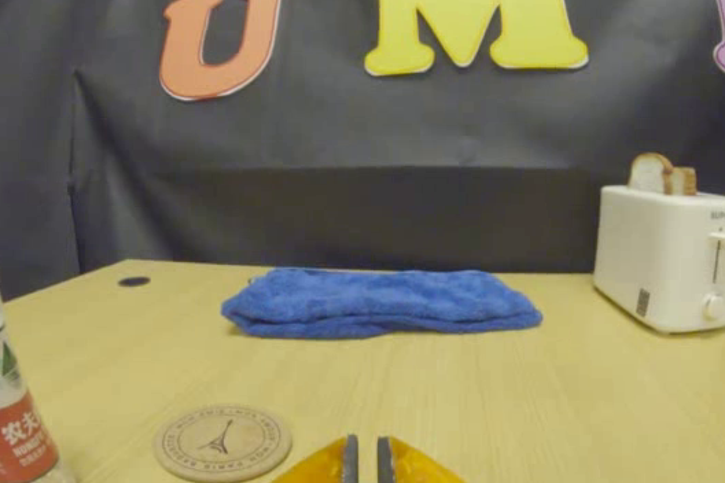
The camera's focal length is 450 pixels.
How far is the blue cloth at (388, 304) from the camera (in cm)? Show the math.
Physical size ≈ 34.2 cm
Opposite edges: (225, 302), (533, 306)
Size in the image = √((533 − 225)² + (306 − 302)²) = 308 px
Distance from the camera = focal length × physical size ÷ size in the image = 450 × 34.2 ÷ 308 = 50.0 cm
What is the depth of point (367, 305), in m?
0.490
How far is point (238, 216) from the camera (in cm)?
79.4
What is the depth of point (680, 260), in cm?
37.7
